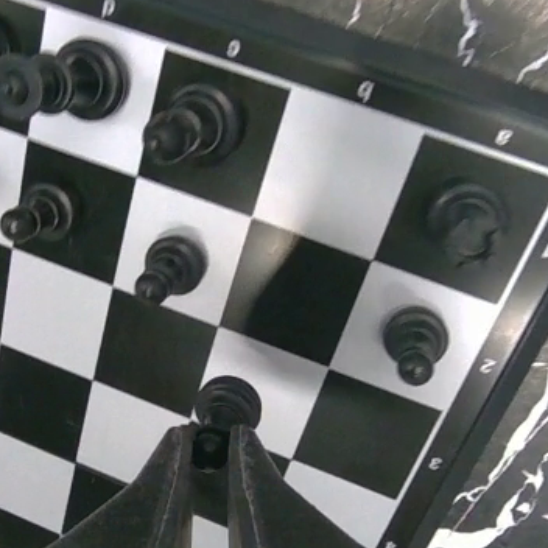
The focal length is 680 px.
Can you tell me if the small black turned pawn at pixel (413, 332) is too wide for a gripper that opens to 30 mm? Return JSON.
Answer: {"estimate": false}
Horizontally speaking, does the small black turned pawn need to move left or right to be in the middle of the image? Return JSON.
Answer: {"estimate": "left"}
